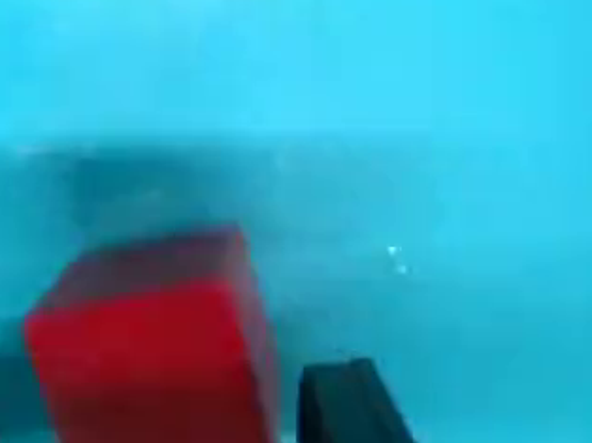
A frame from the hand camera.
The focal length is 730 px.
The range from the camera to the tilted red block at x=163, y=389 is 13.4 cm.
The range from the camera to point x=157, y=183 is 20.6 cm.
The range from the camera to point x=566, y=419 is 24.9 cm.
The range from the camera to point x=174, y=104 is 20.1 cm.
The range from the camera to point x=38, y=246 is 20.4 cm.
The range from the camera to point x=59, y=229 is 20.4 cm.
